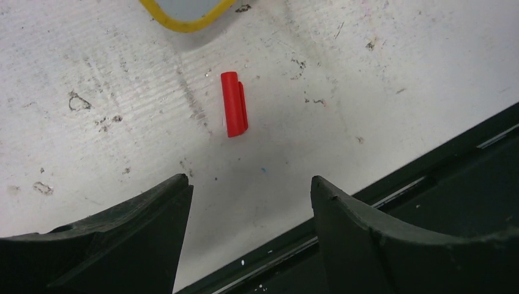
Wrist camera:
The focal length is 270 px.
Follow the gripper's pointing line: does it get within 1 cm of the red cap? (yes/no)
Answer: No
camera to the red cap distance pls
Answer: 17.2 cm
